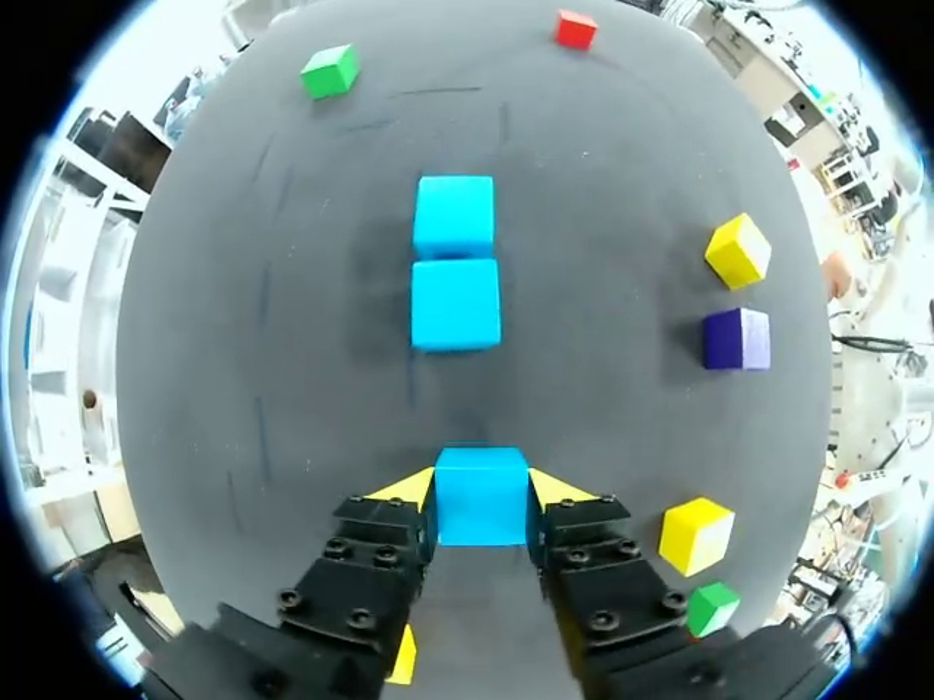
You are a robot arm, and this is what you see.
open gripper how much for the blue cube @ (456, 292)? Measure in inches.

1.2 in

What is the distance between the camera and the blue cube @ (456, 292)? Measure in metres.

0.104 m

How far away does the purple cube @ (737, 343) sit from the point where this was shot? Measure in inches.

4.4 in

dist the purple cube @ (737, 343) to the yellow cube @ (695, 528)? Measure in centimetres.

9.3 cm

